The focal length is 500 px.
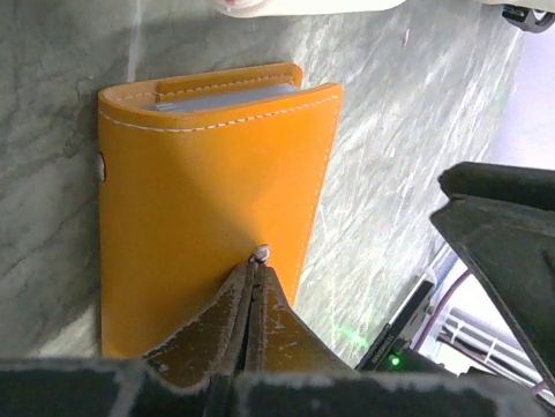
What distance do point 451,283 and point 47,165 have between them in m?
0.579

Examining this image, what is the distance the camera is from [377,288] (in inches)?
14.45

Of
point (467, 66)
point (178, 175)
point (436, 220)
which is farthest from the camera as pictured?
point (467, 66)

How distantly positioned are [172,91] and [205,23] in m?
0.020

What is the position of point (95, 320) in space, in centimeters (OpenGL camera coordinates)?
(-5.0, -3.1, -13.7)

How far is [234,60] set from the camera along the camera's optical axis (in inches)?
5.52

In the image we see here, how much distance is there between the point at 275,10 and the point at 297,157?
42 mm

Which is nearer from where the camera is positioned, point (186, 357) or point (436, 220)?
point (186, 357)

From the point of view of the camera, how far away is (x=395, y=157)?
28.3 cm

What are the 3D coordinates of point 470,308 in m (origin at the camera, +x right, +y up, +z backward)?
(0.305, -0.159, -0.786)

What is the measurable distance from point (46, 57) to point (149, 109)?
23mm

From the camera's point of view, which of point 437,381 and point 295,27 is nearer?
point 437,381

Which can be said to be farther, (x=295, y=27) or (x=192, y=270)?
(x=295, y=27)

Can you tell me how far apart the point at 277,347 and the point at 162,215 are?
0.044 m

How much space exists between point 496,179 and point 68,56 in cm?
14.8

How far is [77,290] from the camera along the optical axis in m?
0.127

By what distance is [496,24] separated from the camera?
0.344 metres

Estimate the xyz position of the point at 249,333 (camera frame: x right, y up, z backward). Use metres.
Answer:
(-0.005, -0.023, -0.092)

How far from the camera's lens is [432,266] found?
19.79 inches

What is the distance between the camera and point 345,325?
0.338 metres

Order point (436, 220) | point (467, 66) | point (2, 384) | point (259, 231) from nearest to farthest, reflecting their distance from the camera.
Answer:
point (2, 384) → point (259, 231) → point (436, 220) → point (467, 66)

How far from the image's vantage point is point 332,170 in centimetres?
22.3

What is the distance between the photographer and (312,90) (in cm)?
13.3
